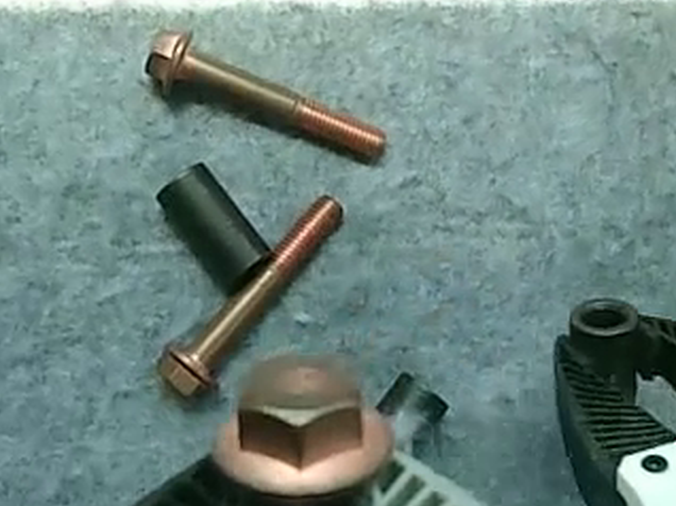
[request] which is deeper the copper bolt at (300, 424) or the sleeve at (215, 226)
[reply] sleeve
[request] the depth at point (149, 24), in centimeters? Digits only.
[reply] 29.8
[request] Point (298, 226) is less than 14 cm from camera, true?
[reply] No.
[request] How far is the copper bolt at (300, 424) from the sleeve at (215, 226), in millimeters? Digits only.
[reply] 175
